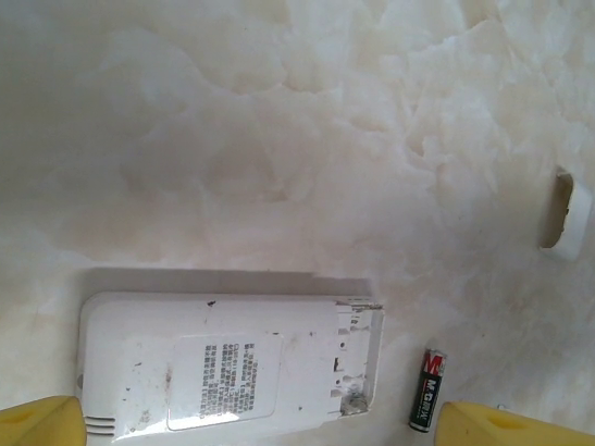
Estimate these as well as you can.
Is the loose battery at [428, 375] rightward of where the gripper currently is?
yes

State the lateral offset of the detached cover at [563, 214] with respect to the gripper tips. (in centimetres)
21.1 centimetres to the right, roughly.

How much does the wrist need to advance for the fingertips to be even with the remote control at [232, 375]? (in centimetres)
The remote control at [232, 375]: 4.7 centimetres.

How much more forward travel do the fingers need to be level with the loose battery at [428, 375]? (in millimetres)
107 millimetres in the pointing direction.

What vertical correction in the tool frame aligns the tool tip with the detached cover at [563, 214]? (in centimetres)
The up/down move of the end effector in its own frame that lines it up with the detached cover at [563, 214] is 2.6 centimetres down.

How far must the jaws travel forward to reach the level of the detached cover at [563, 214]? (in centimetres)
About 21.3 centimetres.

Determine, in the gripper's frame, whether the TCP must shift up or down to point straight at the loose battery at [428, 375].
In the end effector's frame, pointing straight at the loose battery at [428, 375] requires the gripper to move down.

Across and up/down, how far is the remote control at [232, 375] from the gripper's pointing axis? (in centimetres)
It's 1.0 centimetres to the left and 2.8 centimetres down.

